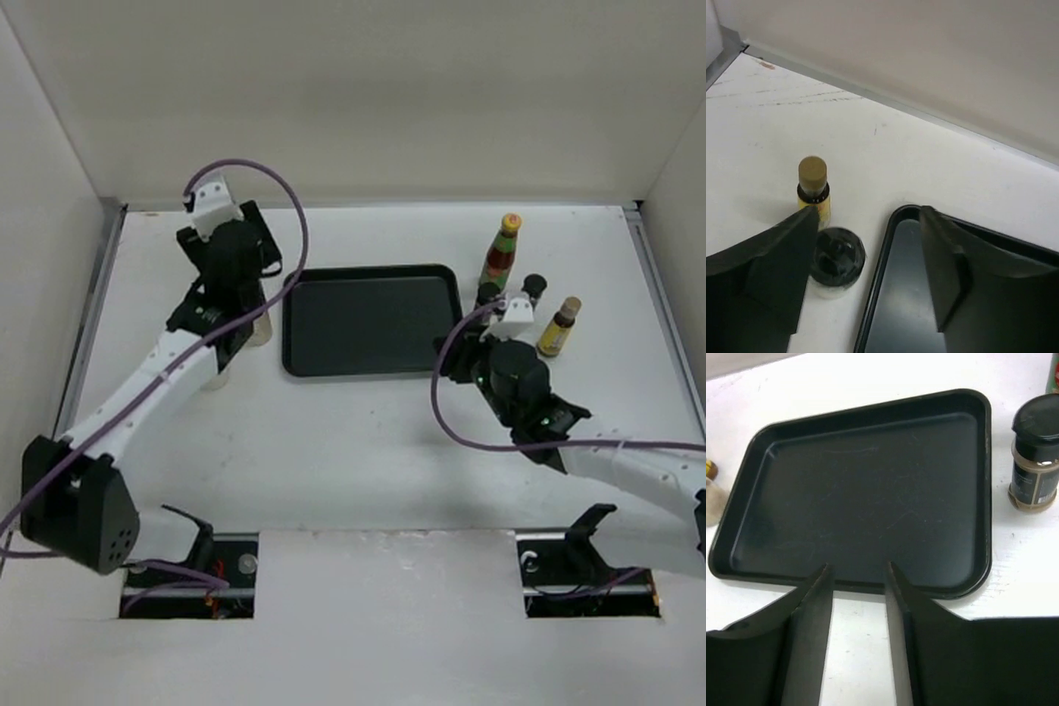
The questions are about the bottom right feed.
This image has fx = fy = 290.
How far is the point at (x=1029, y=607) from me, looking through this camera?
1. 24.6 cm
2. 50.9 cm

1

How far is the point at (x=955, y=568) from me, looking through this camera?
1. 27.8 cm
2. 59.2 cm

1

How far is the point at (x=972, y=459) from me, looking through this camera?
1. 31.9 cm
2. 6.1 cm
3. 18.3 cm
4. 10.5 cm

1

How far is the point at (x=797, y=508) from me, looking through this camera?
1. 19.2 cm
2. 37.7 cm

2

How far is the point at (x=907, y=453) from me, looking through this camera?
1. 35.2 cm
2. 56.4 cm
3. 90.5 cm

1

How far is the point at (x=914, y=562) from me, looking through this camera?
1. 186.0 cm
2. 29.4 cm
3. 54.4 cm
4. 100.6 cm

2

